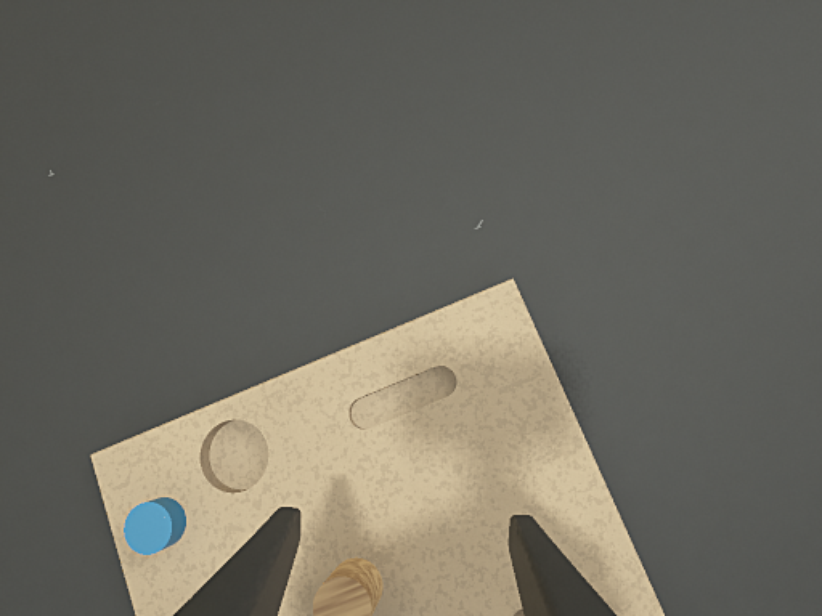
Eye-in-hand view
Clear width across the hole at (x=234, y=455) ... 2.1 cm
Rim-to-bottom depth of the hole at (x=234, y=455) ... 0.6 cm
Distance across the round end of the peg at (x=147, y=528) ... 1.4 cm
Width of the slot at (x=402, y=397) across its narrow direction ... 0.9 cm
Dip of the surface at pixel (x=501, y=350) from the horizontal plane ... 0°
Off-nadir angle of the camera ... 11°
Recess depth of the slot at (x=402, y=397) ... 0.3 cm
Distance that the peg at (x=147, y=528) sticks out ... 0.8 cm
